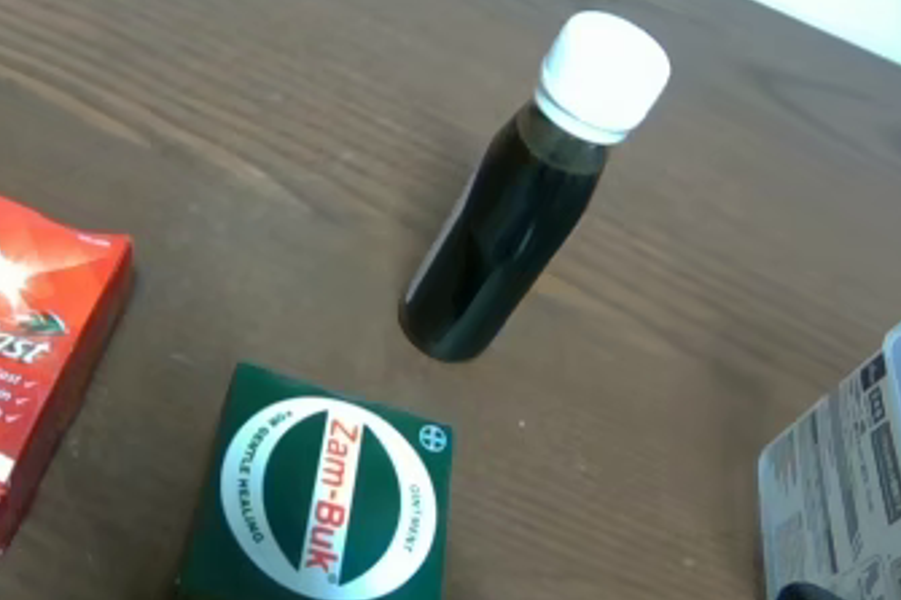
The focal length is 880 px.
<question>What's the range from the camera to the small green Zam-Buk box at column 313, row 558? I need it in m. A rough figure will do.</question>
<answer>The small green Zam-Buk box at column 313, row 558 sits 0.21m from the camera.</answer>
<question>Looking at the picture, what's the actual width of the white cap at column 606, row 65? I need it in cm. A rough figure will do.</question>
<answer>In reality, the white cap at column 606, row 65 is 3cm wide.</answer>
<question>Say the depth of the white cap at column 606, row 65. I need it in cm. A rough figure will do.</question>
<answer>Looking through the camera, the white cap at column 606, row 65 is about 22cm away.</answer>
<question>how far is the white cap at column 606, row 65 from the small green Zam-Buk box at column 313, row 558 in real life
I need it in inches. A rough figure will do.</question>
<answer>The direct distance between the small green Zam-Buk box at column 313, row 558 and the white cap at column 606, row 65 works out to 6in.</answer>
